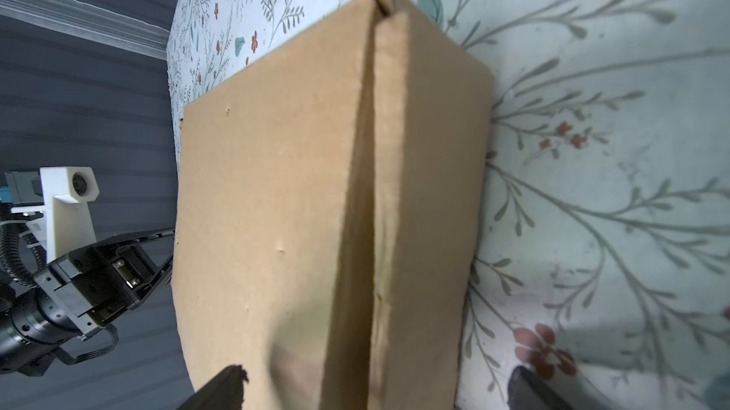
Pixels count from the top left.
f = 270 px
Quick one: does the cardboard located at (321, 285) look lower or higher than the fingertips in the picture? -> higher
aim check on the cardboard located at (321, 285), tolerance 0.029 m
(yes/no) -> no
